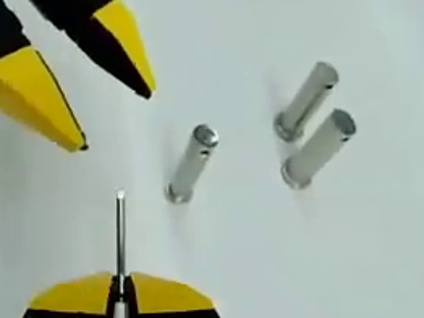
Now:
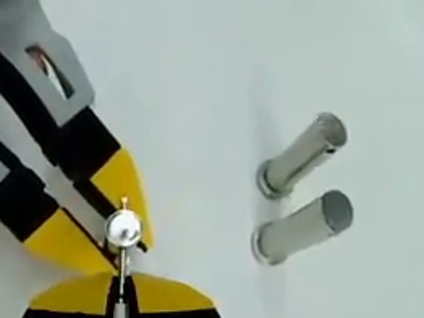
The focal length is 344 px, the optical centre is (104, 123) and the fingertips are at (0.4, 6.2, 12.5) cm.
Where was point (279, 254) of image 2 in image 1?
[304, 177]
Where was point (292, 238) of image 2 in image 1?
[312, 159]
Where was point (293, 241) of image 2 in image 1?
[314, 161]
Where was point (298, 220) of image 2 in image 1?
[313, 143]
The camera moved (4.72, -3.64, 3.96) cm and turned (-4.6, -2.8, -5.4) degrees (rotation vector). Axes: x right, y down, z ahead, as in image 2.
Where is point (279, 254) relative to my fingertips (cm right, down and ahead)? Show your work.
Same point in image 1: (304, 177)
Lens distortion: too large to triangulate
Depth by eye ≈ 15.4 cm
Right of the camera ≈ 9.1 cm
Down from the camera ≈ 6.9 cm
From the fingertips = (right, down, depth) − fingertips = (9.1, 6.9, 15.4) − (0.4, 6.2, 12.5) = (8.7, 0.7, 2.9) cm
Would the fingertips close on that exact spot? no
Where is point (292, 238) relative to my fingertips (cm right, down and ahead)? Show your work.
Same point in image 1: (312, 159)
Lens distortion: too large to triangulate
Depth by eye ≈ 13.8 cm
Right of the camera ≈ 8.8 cm
Down from the camera ≈ 5.4 cm
From the fingertips = (right, down, depth) − fingertips = (8.8, 5.4, 13.8) − (0.4, 6.2, 12.5) = (8.4, -0.8, 1.3) cm
Would the fingertips close on that exact spot? no
